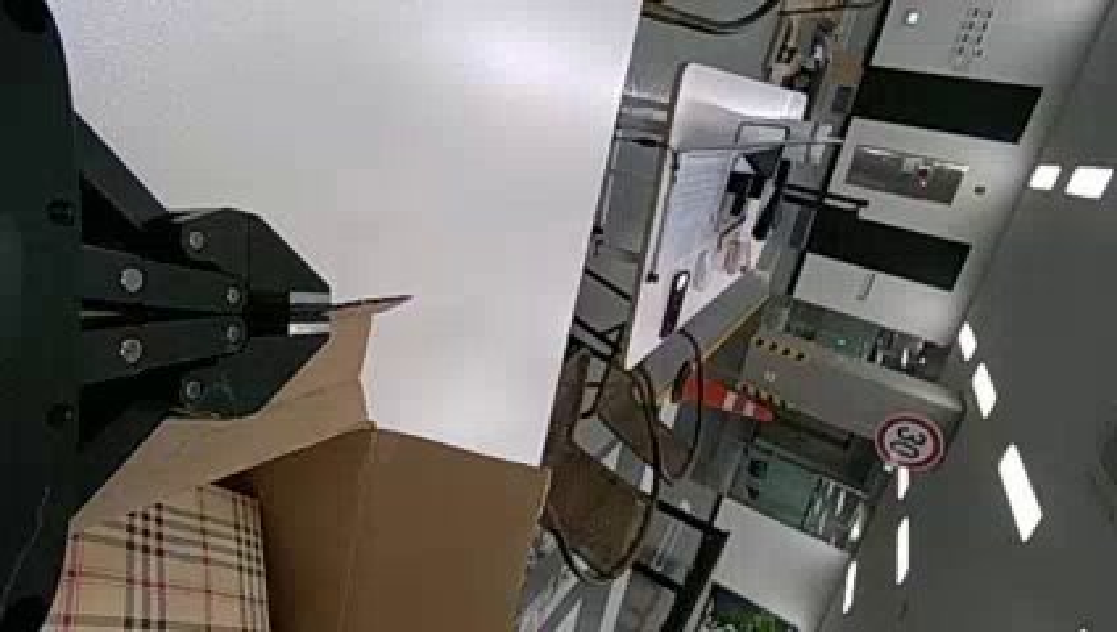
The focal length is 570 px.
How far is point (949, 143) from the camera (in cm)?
839.3
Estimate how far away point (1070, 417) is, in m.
4.103
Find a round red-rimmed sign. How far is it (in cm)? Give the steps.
Location: (910, 435)
Edge pixels: (903, 465), (919, 417)
Span in pixels = √((919 − 903)² + (465 − 417)²) = 51 px
Real span ≈ 39.8 cm
Distance = focal length × real span ÷ span in pixels = 570 × 39.8 ÷ 51 = 444.8 cm
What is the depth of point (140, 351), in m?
0.099
